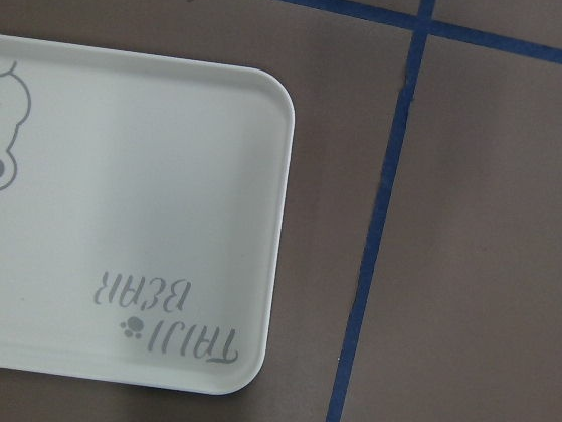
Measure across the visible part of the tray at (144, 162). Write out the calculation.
Physical span ≈ 22.6 cm
Edge pixels: (109, 380), (150, 56)
Span in the image = √((150 − 109)² + (380 − 56)²) = 327 px
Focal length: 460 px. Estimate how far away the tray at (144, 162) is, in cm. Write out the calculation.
Distance = focal length × physical span / span in the image = 460 × 22.6 / 327 = 31.8 cm
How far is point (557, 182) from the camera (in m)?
0.33
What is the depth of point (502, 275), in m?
0.33
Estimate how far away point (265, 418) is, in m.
0.34
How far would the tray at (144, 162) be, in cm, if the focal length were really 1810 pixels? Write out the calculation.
Distance = focal length × physical span / span in the image = 1810 × 22.6 / 327 = 125.1 cm
